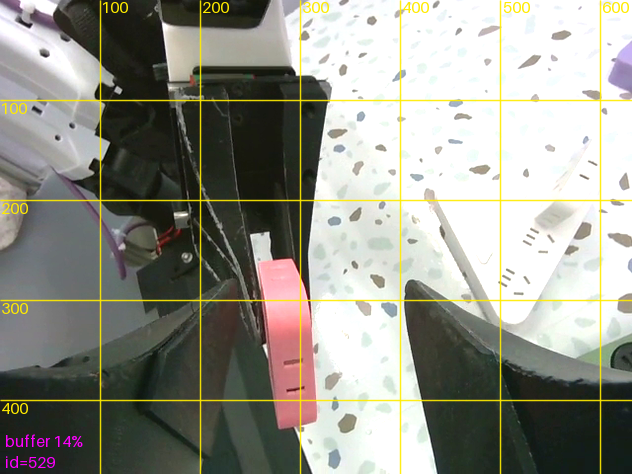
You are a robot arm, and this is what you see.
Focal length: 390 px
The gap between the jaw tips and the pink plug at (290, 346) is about 2.4 centimeters.
